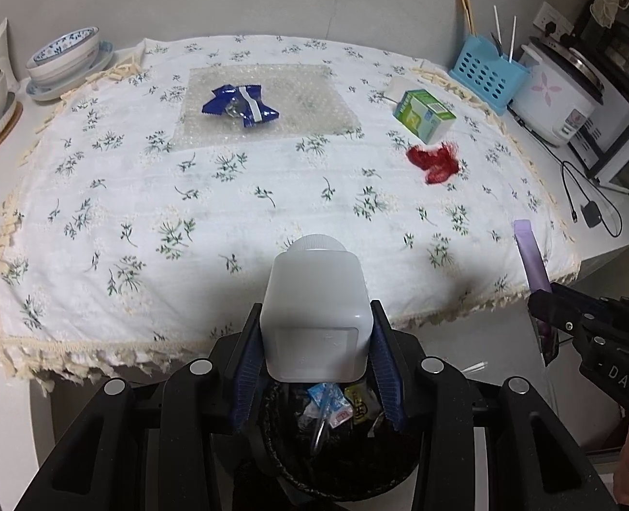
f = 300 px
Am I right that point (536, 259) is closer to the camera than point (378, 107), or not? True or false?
true
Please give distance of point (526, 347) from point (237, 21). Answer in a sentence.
Point (526, 347) and point (237, 21) are 1773 millimetres apart.
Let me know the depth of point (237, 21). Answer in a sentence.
From the viewpoint of this photo, point (237, 21) is 434 millimetres away.
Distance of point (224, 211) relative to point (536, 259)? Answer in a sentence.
Point (224, 211) lies at a distance from point (536, 259) of about 271 millimetres.
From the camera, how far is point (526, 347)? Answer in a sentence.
Measured from the camera, point (526, 347) is 1222 millimetres away.
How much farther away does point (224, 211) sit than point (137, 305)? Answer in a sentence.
Relative to point (137, 305), point (224, 211) is further back by 62 millimetres.
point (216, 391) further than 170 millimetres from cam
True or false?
false
